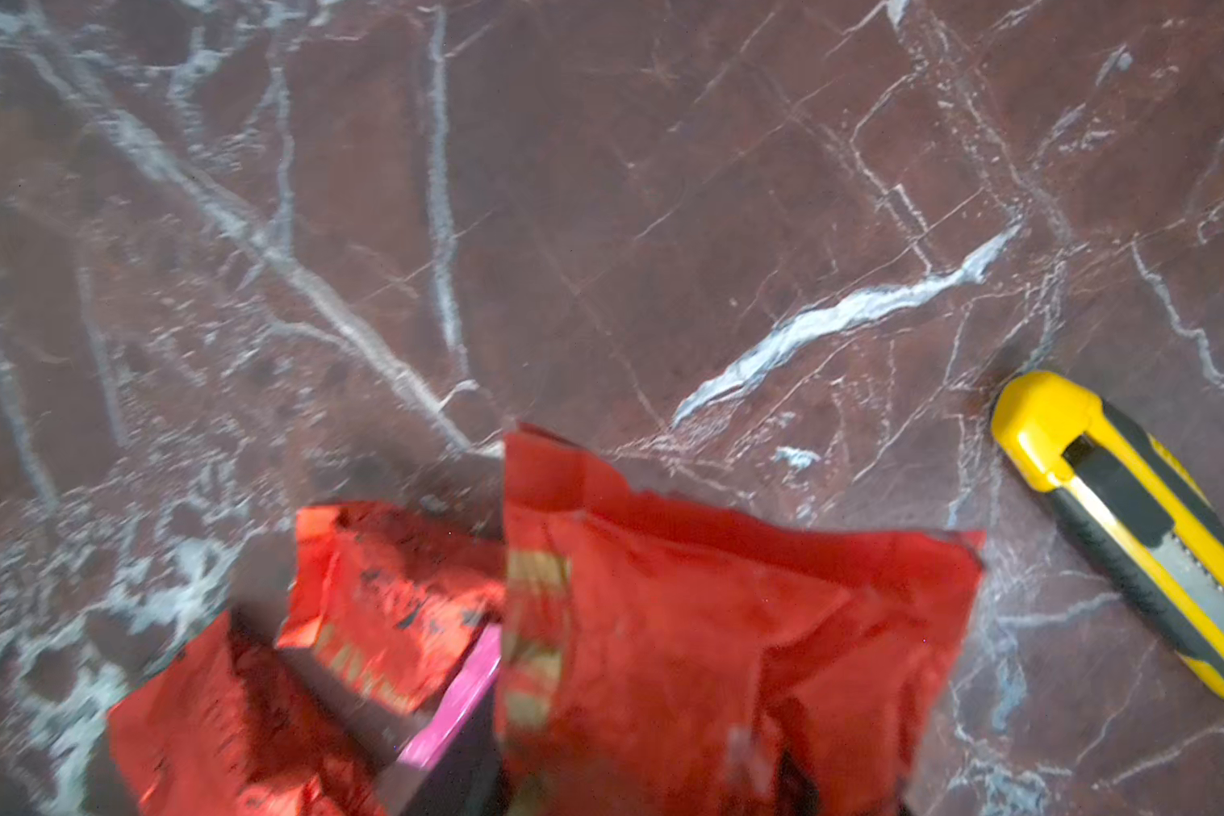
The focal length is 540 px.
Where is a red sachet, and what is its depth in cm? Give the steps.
Position in the image: (398, 586)
Endpoints: (297, 571), (474, 638)
Size in the image = sqrt((474 - 297)^2 + (638 - 571)^2) = 189 px
Physical size ≈ 6.2 cm
Depth = focal length * physical size / size in the image = 540 * 6.2 / 189 = 17.7 cm
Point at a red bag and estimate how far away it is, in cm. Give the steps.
Position in the image: (677, 714)
Endpoints: (504, 646), (913, 753)
Size in the image = sqrt((913 - 504)^2 + (753 - 646)^2) = 423 px
Physical size ≈ 4.9 cm
Depth = focal length * physical size / size in the image = 540 * 4.9 / 423 = 6.3 cm
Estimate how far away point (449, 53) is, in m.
0.194
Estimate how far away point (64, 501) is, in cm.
21.7
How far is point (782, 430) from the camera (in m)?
0.195
